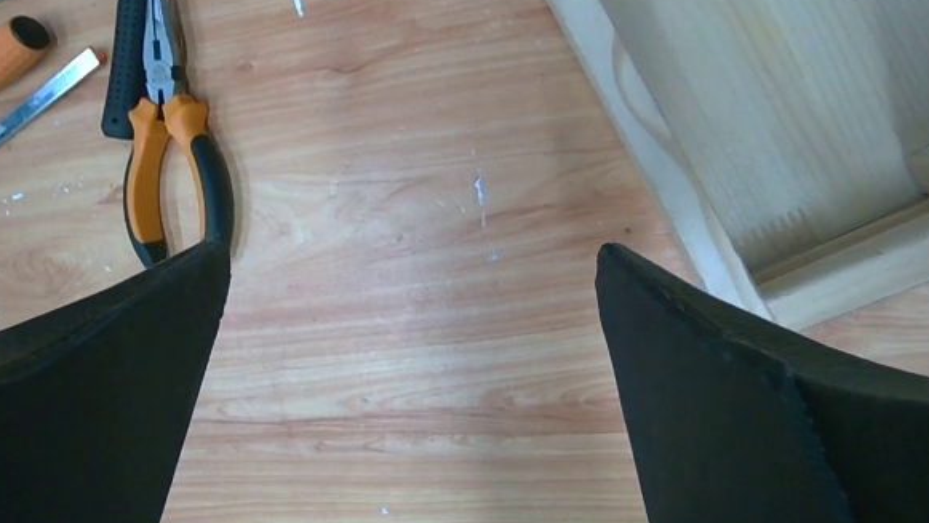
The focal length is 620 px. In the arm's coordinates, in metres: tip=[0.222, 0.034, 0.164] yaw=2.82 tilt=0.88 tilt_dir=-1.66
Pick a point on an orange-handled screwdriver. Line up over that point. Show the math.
Orange-handled screwdriver: pixel (10, 51)
Spot straight below the gripper: (509, 211)
Offset right in the image: about -0.279 m
Offset up in the image: about 0.085 m
Image right, in the arm's axes = (cos(yaw), sin(yaw)) = (cos(2.82), sin(2.82)) = (-0.949, 0.316)
Image up, in the arm's axes = (-sin(yaw), cos(yaw)) = (-0.316, -0.949)
Move = offset right * image right + offset up * image up = -0.279 * (-0.949, 0.316) + 0.085 * (-0.316, -0.949) = (0.238, -0.169) m
New position = tip + move = (0.222, 0.034) + (0.238, -0.169) = (0.460, -0.135) m
Distance to move = sqrt(0.238^2 + (-0.169)^2) = 0.292 m
Already lined up (within 0.02 m)? 0.292 >= 0.02, so no
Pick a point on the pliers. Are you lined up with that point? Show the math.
Pliers: pixel (165, 115)
Spot straight below the gripper: (509, 211)
Offset right in the image: about -0.180 m
Offset up in the image: about 0.047 m
Image right, in the arm's axes = (cos(yaw), sin(yaw)) = (cos(2.82), sin(2.82)) = (-0.949, 0.316)
Image up, in the arm's axes = (-sin(yaw), cos(yaw)) = (-0.316, -0.949)
Move = offset right * image right + offset up * image up = -0.180 * (-0.949, 0.316) + 0.047 * (-0.316, -0.949) = (0.156, -0.101) m
New position = tip + move = (0.222, 0.034) + (0.156, -0.101) = (0.378, -0.067) m
Distance to move = sqrt(0.156^2 + (-0.101)^2) = 0.186 m
Lined up (within 0.02 m)? 0.186 >= 0.02, so no
